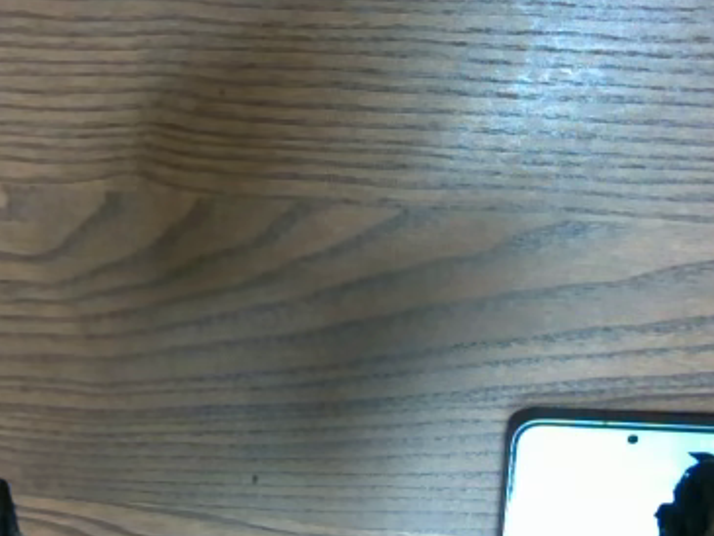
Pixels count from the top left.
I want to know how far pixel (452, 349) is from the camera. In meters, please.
0.211 meters
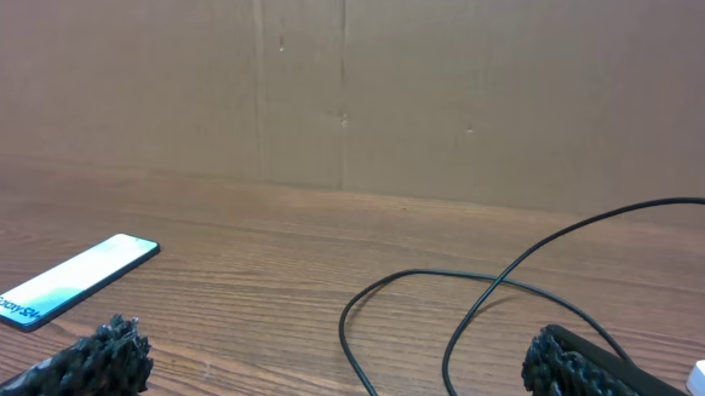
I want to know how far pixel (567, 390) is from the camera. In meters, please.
0.084 meters
